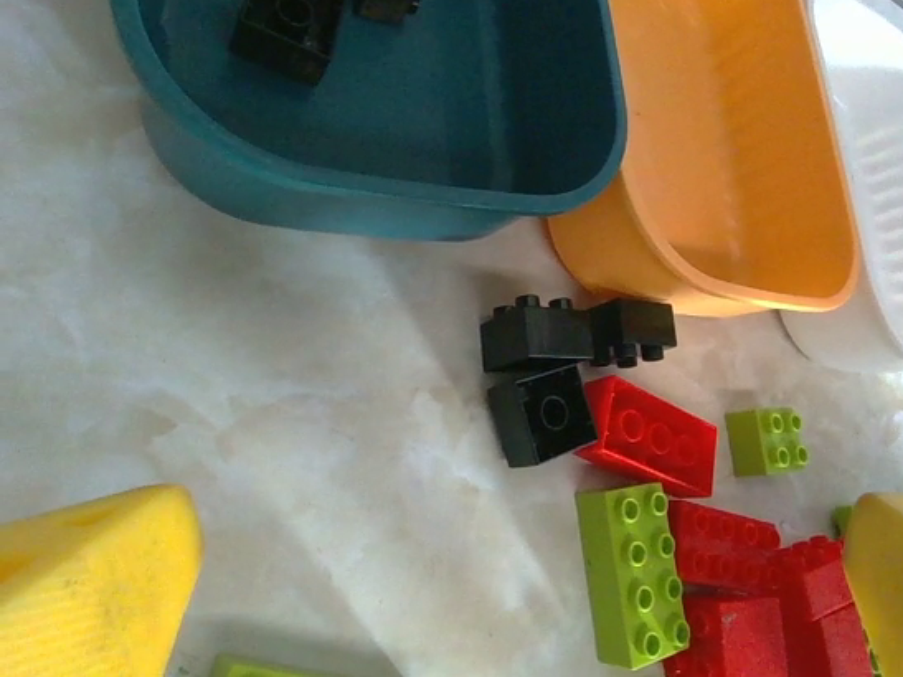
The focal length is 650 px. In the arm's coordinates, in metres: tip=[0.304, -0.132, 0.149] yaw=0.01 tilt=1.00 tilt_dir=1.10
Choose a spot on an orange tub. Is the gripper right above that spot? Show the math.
Orange tub: pixel (723, 213)
Going straight down, the gripper lands at: (259, 535)
Offset right in the picture ≈ 0.229 m
Offset up in the picture ≈ 0.178 m
Picture right, in the arm's axes = (cos(yaw), sin(yaw)) = (cos(0.01), sin(0.01)) = (1.000, 0.010)
Picture up, in the arm's axes = (-sin(yaw), cos(yaw)) = (-0.010, 1.000)
Move = offset right × picture right + offset up × picture up = 0.229 × (1.000, 0.010) + 0.178 × (-0.010, 1.000) = (0.227, 0.180) m
Target = tip + move = (0.304, -0.132) + (0.227, 0.180) = (0.531, 0.048) m
Distance to move = √(0.227² + 0.180²) = 0.290 m
Lined up (within 0.02 m)? 0.290 ≥ 0.02, so no
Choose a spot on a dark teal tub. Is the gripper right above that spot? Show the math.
Dark teal tub: pixel (464, 119)
Going straight down, the gripper lands at: (259, 535)
Offset right in the picture ≈ 0.056 m
Offset up in the picture ≈ 0.167 m
Picture right, in the arm's axes = (cos(yaw), sin(yaw)) = (cos(0.01), sin(0.01)) = (1.000, 0.010)
Picture up, in the arm's axes = (-sin(yaw), cos(yaw)) = (-0.010, 1.000)
Move = offset right × picture right + offset up × picture up = 0.056 × (1.000, 0.010) + 0.167 × (-0.010, 1.000) = (0.054, 0.168) m
Target = tip + move = (0.304, -0.132) + (0.054, 0.168) = (0.358, 0.036) m
Distance to move = √(0.054² + 0.168²) = 0.176 m
Lined up (within 0.02 m)? 0.176 ≥ 0.02, so no
